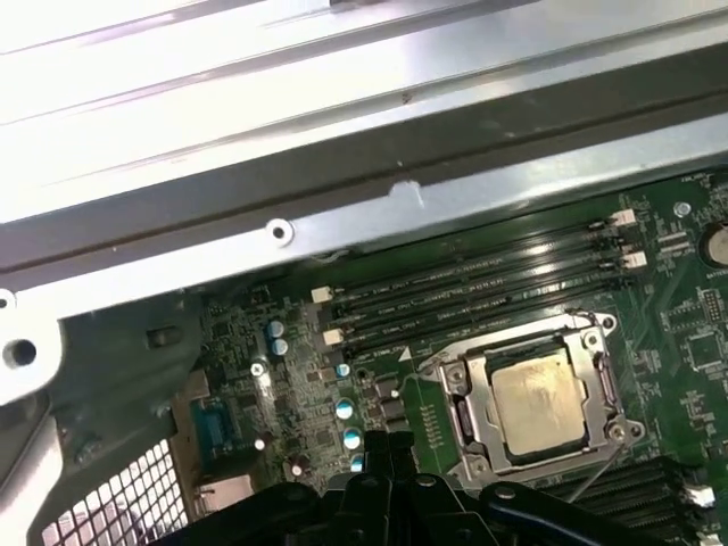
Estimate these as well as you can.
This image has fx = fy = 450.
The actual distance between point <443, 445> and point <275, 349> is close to 9.6 cm.
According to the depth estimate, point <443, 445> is 22.4 cm from the camera.
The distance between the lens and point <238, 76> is 25.2 cm.
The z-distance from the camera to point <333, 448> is 22.4 cm.
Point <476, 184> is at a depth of 7.8 cm.
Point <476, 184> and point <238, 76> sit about 21.8 cm from each other.
